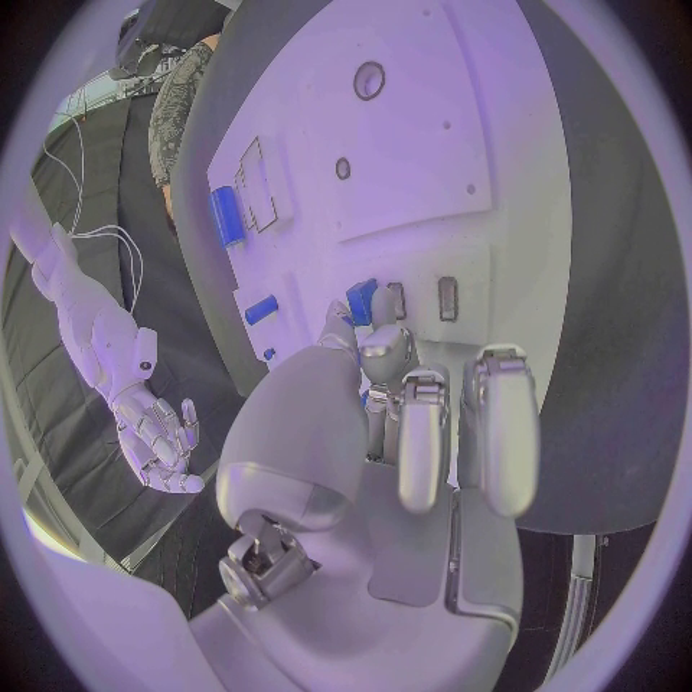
Question: What's the z-distance of pixel (407,201) from the camera? Reply in plain English.
Answer: The camera is 4.0 inches from pixel (407,201).

Question: What's the z-distance of pixel (411,238) from the camera? Reply in plain English.
Answer: The camera is 4.6 inches from pixel (411,238).

Question: What's the z-distance of pixel (205,251) from the camera? Reply in plain English.
Answer: The camera is 13.6 inches from pixel (205,251).

Question: What's the z-distance of pixel (472,202) from the camera? Reply in plain English.
Answer: The camera is 3.2 inches from pixel (472,202).

Question: What's the z-distance of pixel (493,219) from the camera? Reply in plain English.
Answer: The camera is 3.3 inches from pixel (493,219).

Question: What's the z-distance of pixel (500,265) from the camera? Reply in plain English.
Answer: The camera is 3.6 inches from pixel (500,265).

Question: pixel (336,289) further than 4 inches from cam
(Y/N)
Answer: Y

Question: Can you estimate how far pixel (472,202) is from pixel (500,265)? Reply in plain English.
Answer: It comes to 1.4 inches.

